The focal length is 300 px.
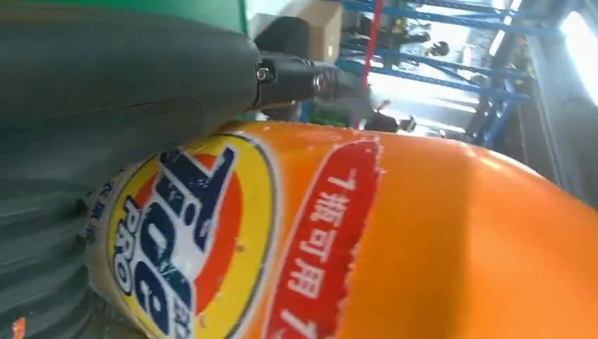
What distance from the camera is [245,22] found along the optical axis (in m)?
0.81

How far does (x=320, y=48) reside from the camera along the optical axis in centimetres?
106.3

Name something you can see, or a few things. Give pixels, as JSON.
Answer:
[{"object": "labelled bottle", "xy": [423, 241]}]

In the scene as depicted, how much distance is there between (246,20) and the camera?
0.81 metres
